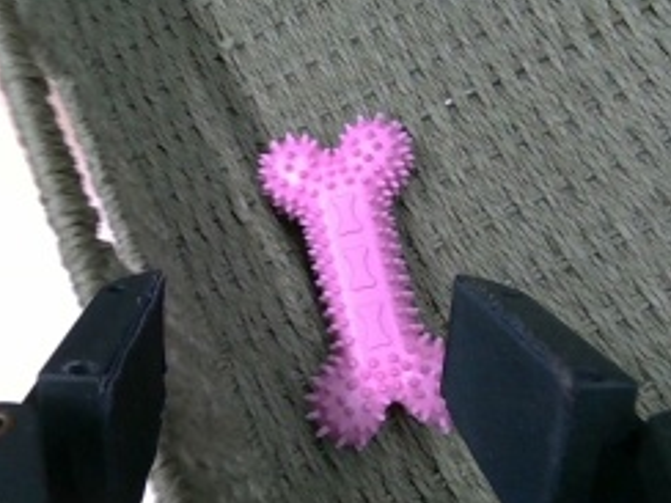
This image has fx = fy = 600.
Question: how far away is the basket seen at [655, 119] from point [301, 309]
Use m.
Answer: 0.153

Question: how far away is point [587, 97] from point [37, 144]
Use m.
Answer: 0.207

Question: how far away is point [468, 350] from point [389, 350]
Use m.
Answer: 0.106

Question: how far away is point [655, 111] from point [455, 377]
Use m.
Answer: 0.190

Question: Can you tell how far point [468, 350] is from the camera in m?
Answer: 0.098

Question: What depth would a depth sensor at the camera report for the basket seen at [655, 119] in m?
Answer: 0.248

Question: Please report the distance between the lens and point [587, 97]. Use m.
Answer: 0.251

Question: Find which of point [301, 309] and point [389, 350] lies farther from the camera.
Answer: point [301, 309]

